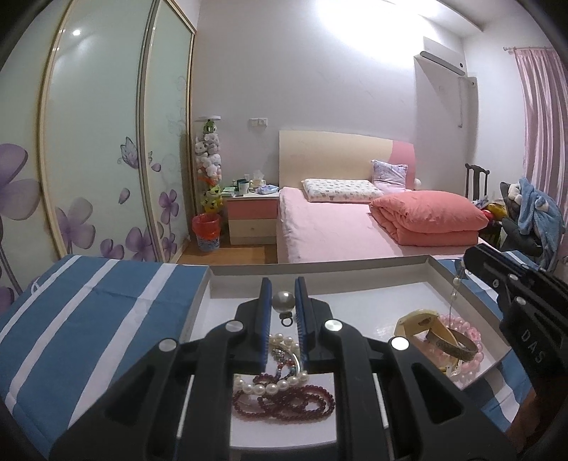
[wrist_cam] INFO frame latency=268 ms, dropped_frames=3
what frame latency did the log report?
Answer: The log reported a frame latency of 268 ms.
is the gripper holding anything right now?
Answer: Yes, a small shiny silver ball is between its black fingers.
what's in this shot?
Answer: A bedroom with a pink bed in the background and, up close, a black gripper over a white tray of jewelry on a striped cloth.
i need the depth for the silver ball pendant at (283, 300)
Answer in metres.
Answer: 0.11
How much distance lies between the pink bed at (337, 227) and the surface at (242, 63), point to point? Answer in metres.
Answer: 1.78
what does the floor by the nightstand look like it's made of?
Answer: It looks like wood.
How far from the camera would you say the nightstand at (252, 220) is? Answer in metres.
Answer: 1.84
